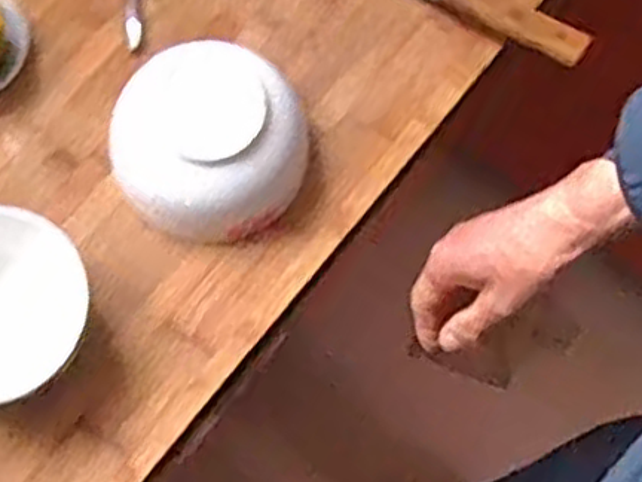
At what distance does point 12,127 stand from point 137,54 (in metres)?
0.111

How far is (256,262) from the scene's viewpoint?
682mm

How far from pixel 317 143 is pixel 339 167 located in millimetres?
25

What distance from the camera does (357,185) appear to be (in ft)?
2.323

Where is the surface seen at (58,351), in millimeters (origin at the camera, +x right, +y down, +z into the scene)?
(-173, 73, 588)

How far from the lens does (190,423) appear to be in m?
0.636

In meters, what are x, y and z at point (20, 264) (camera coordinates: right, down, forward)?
(-0.200, 0.015, 0.593)

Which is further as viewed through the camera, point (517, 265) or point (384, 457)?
point (384, 457)

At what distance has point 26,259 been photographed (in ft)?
1.950

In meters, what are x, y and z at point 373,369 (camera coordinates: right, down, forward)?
(0.076, 0.193, 1.372)

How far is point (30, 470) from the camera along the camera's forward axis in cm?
61.5

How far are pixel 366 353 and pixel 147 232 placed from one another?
743 mm

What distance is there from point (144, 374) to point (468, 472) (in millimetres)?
837

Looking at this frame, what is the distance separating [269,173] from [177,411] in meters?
0.180

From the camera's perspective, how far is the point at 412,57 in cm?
73.7

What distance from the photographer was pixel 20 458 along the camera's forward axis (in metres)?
0.620

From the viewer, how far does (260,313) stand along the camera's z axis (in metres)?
0.672

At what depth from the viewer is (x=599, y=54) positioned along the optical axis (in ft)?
3.162

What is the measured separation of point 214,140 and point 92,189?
114mm
